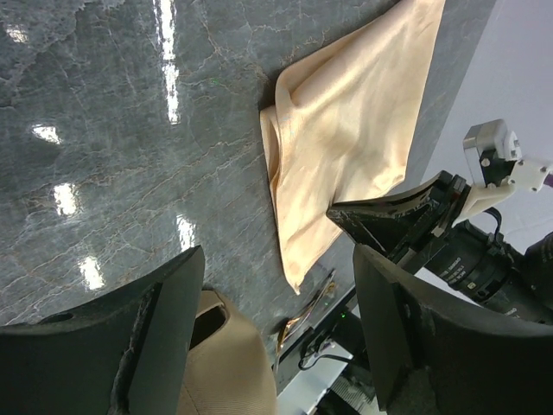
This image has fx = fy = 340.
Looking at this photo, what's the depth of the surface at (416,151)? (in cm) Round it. 55cm.
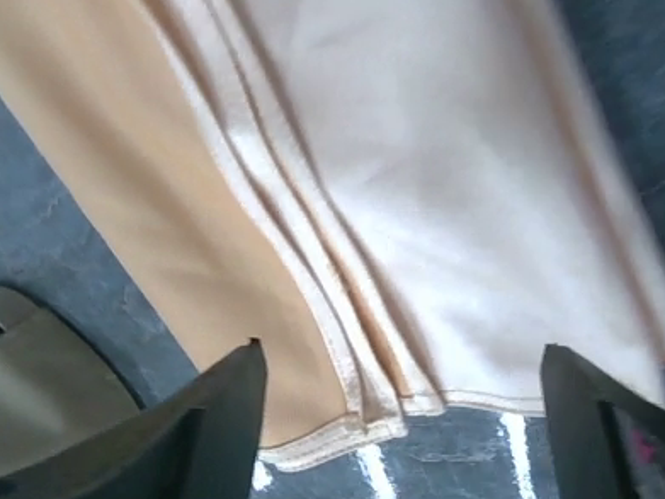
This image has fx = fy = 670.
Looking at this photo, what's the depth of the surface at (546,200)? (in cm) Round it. 17cm.
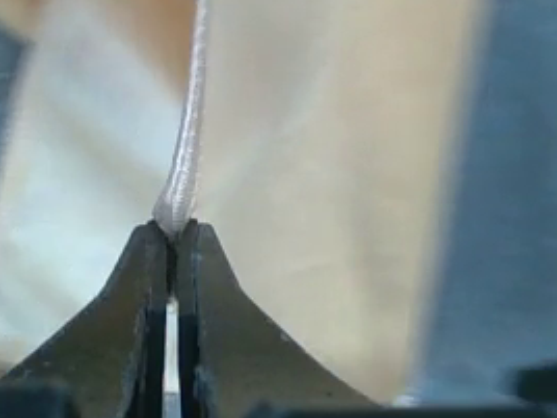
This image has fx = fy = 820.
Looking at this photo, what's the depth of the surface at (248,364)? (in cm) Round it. 9cm.
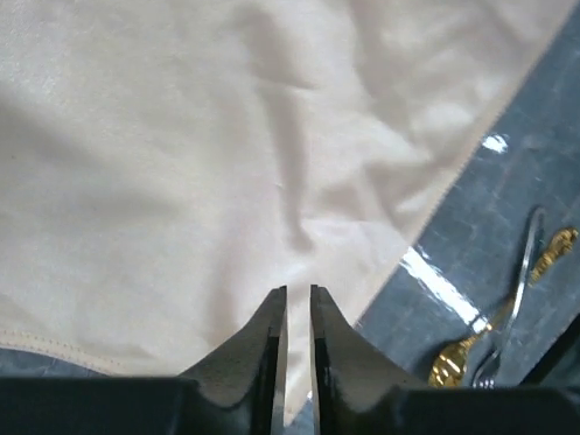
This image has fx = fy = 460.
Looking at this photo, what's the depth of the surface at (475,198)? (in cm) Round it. 27cm.
